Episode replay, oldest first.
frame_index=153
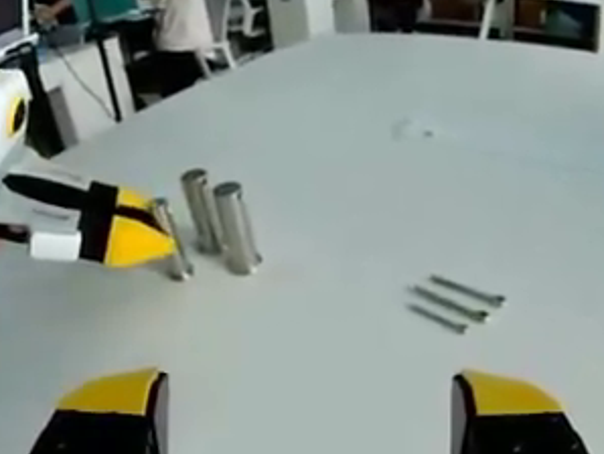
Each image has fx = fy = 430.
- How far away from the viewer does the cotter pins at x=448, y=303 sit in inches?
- 10.0 in
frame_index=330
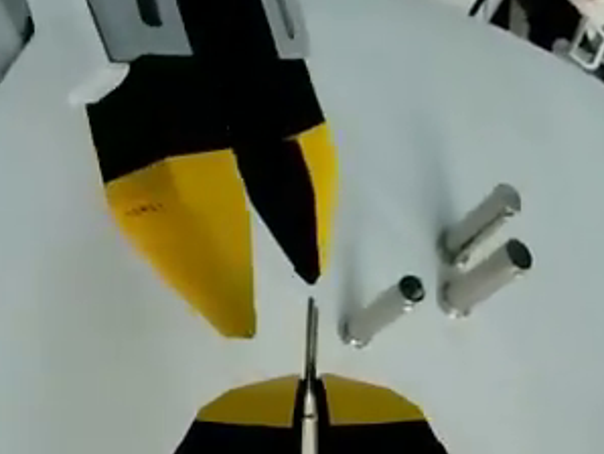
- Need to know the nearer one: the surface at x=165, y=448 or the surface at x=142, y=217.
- the surface at x=142, y=217
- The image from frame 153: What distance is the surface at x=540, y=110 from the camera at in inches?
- 19.5 in
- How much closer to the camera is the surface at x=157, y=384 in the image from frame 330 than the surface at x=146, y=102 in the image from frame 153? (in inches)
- 87.4 in
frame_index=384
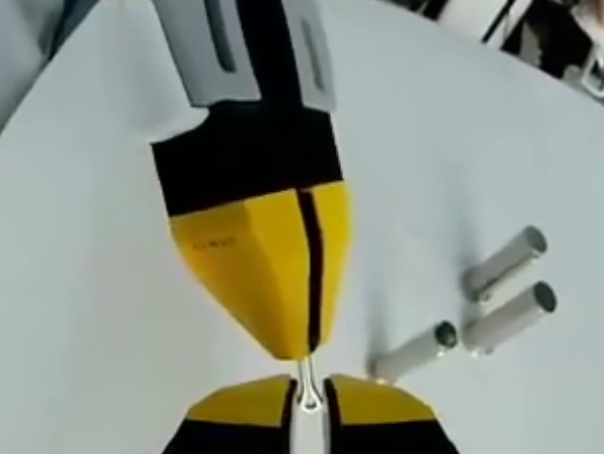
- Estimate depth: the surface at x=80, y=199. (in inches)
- 8.7 in
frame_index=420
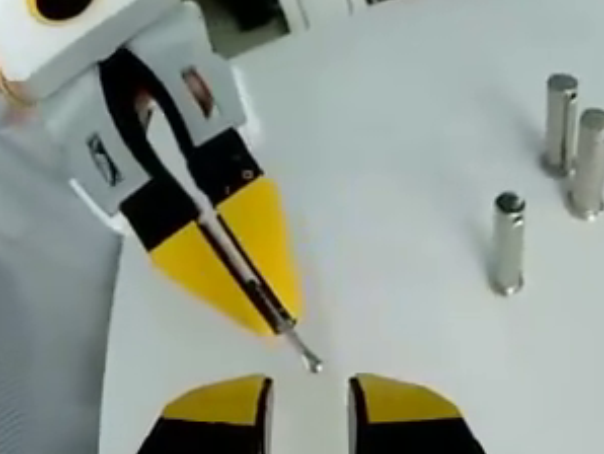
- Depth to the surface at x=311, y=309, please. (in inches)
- 9.6 in
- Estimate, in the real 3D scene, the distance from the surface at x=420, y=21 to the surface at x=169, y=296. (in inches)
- 16.0 in
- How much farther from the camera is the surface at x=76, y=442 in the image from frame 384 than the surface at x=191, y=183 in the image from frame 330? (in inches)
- 2.7 in
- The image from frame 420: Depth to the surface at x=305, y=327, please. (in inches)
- 9.3 in
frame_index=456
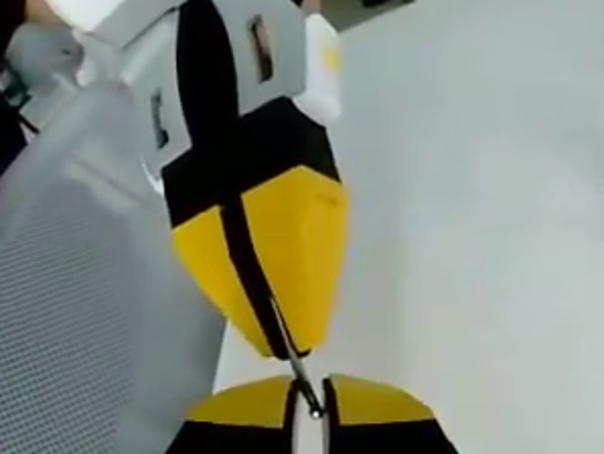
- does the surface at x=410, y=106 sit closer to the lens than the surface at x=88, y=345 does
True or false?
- false
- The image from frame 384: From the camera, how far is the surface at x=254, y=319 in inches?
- 4.0 in
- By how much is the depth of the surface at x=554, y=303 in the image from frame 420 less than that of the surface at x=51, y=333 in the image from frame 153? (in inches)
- 2.8 in
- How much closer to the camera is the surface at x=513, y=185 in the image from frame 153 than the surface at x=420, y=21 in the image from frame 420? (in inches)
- 3.9 in
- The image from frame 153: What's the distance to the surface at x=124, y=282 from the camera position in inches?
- 12.1 in
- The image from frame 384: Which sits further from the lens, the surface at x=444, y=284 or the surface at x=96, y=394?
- the surface at x=444, y=284
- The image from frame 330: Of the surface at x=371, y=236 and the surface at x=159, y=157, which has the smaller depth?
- the surface at x=159, y=157
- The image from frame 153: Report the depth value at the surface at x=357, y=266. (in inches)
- 11.7 in
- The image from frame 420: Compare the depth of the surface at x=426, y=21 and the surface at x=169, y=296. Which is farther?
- the surface at x=426, y=21
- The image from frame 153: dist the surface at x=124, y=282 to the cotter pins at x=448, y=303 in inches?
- 9.1 in
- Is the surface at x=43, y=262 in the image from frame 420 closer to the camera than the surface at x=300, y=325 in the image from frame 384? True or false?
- false
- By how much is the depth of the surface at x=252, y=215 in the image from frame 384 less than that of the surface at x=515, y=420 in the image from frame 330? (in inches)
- 5.4 in
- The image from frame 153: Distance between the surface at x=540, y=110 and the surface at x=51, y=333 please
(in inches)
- 23.3 in
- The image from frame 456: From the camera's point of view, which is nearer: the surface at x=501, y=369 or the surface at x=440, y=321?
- the surface at x=501, y=369
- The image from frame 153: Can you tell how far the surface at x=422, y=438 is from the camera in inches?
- 7.2 in
